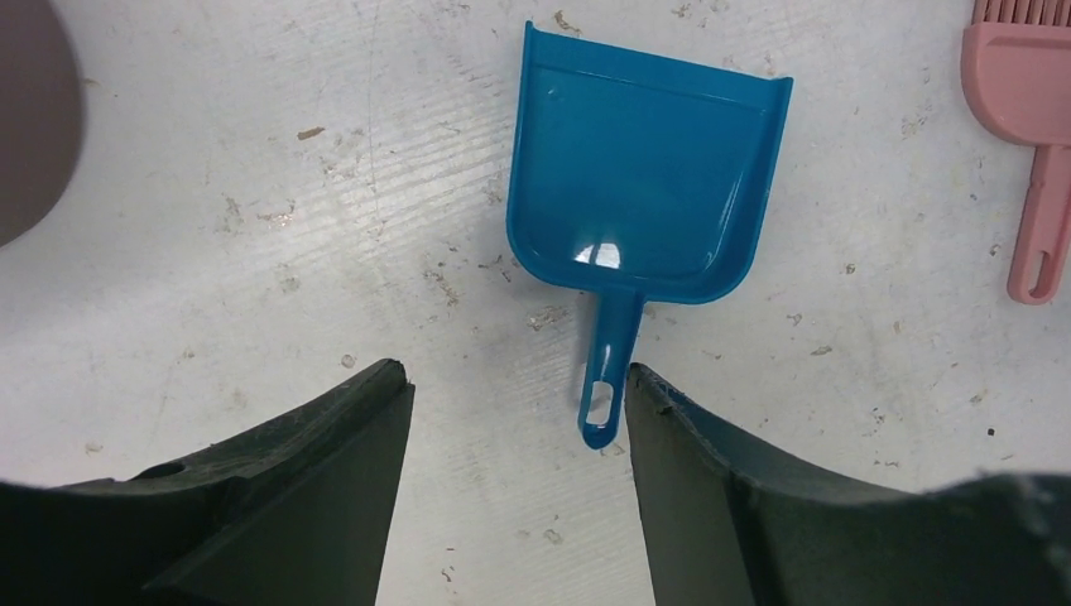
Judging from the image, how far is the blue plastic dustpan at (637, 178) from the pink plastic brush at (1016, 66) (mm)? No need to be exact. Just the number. 191
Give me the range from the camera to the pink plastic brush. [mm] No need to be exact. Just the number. 261
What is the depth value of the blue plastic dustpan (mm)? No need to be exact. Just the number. 264
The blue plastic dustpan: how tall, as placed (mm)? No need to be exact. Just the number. 25
